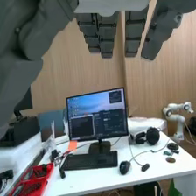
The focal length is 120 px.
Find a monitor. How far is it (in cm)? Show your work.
Position in the image: (98, 117)
Edge pixels: (67, 117), (126, 111)
Span in pixels = √((126 - 67)² + (117 - 111)²) = 59 px
Physical span ≈ 54.1 cm
Distance = focal length · physical span / span in pixels = 120 · 54.1 / 59 = 110.0 cm
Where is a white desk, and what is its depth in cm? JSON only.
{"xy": [184, 163], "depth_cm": 78.0}
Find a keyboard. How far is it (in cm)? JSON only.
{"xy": [89, 160], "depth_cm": 94.2}
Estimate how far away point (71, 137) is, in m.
1.108
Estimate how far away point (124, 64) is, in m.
2.574
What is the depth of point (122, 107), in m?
1.053
